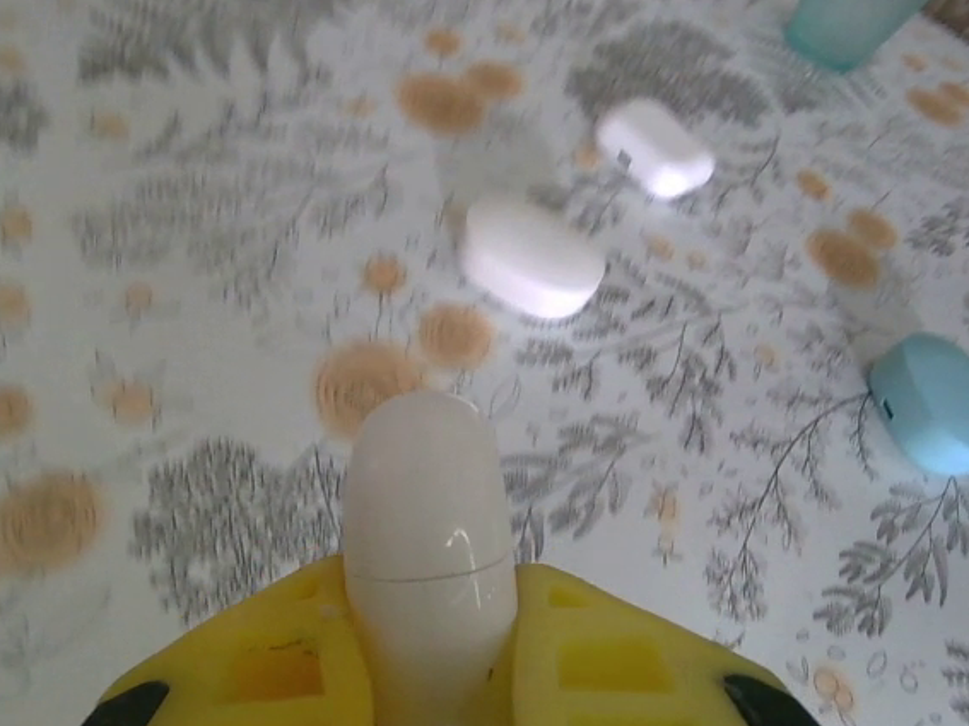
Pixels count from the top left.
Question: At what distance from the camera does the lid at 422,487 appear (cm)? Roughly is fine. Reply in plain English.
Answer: The range from the camera to the lid at 422,487 is 7 cm.

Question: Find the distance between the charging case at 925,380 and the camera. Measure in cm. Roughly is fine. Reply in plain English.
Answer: From the lens, the charging case at 925,380 is about 27 cm away.

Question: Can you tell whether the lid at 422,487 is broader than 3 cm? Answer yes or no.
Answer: No

